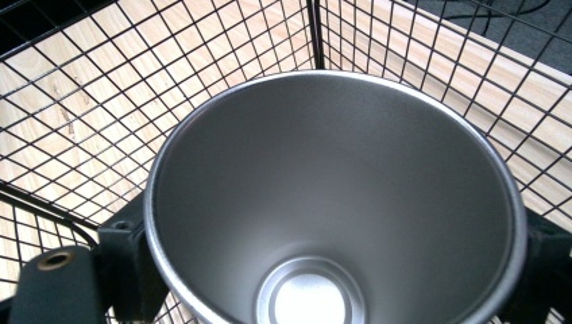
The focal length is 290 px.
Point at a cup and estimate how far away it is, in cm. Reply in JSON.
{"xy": [337, 188], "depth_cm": 10.4}
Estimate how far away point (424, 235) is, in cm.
8.6
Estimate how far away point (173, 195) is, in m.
0.073
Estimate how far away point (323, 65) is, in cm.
23.0
